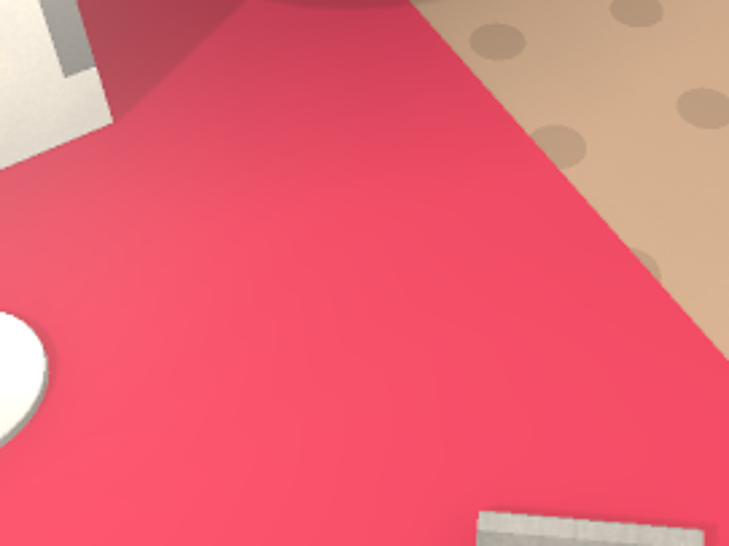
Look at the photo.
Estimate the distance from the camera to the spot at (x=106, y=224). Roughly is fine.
~19 centimetres
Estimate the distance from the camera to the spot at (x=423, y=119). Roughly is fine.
~20 centimetres
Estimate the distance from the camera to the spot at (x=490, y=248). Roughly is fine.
~18 centimetres
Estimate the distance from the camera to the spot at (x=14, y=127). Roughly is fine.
~19 centimetres
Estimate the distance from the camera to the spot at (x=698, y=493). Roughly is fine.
~16 centimetres
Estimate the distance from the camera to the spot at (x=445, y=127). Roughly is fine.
~20 centimetres
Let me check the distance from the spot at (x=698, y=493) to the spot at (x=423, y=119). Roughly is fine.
~8 centimetres
